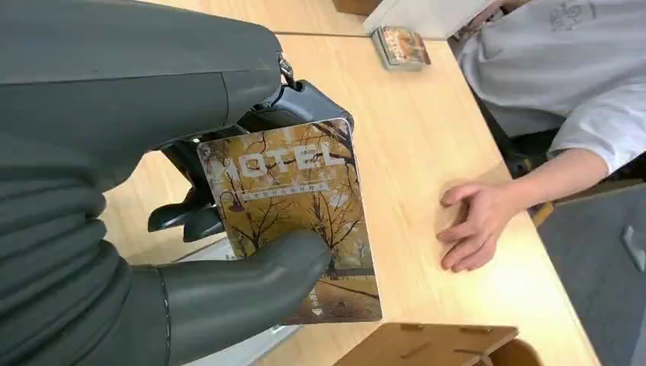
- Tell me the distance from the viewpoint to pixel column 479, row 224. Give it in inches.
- 15.0 inches
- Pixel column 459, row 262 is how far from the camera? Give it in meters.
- 0.381 meters
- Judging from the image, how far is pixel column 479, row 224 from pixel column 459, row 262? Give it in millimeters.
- 50 millimeters
